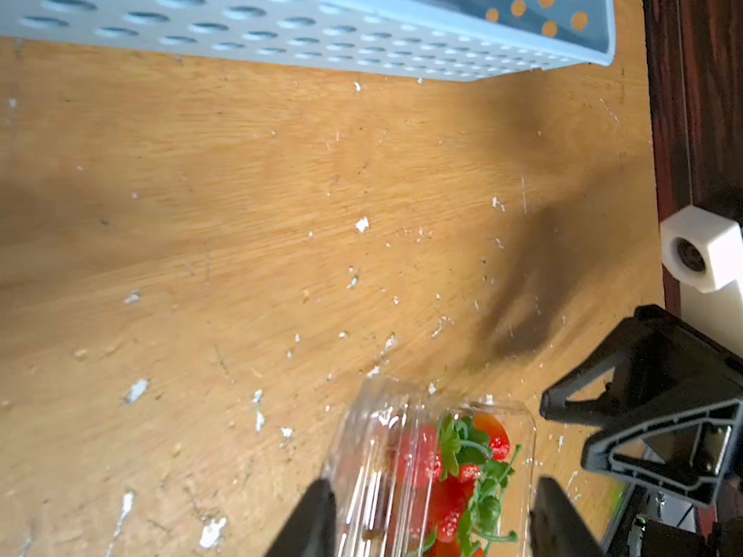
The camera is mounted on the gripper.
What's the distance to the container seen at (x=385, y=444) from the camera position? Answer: 23.3 centimetres
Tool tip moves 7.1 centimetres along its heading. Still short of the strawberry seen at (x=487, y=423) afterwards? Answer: yes
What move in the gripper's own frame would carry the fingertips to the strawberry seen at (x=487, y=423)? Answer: right: 3.9 centimetres, then down: 12.8 centimetres, then forward: 13.2 centimetres
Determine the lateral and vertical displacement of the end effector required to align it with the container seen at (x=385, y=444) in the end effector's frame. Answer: left: 1.5 centimetres, then down: 10.6 centimetres
